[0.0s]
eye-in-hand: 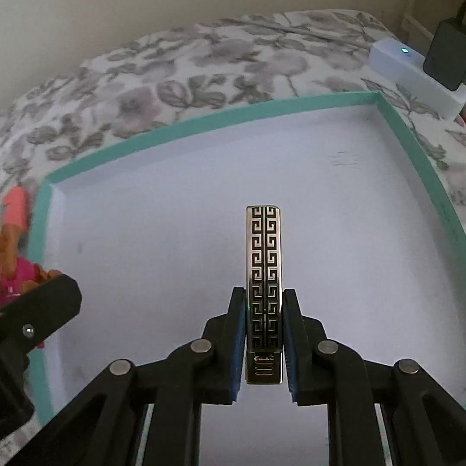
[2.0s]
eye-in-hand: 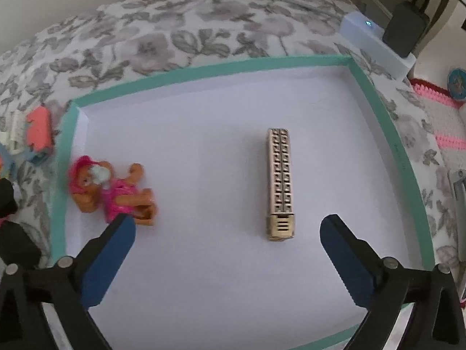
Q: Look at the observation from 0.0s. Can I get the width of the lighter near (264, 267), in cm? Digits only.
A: 1.5
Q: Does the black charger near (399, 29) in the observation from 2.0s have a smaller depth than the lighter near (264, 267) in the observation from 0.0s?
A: no
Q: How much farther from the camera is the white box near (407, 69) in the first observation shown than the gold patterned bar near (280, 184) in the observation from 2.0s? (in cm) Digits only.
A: 5.7
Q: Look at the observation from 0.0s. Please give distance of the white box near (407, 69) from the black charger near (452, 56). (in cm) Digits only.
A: 5.6
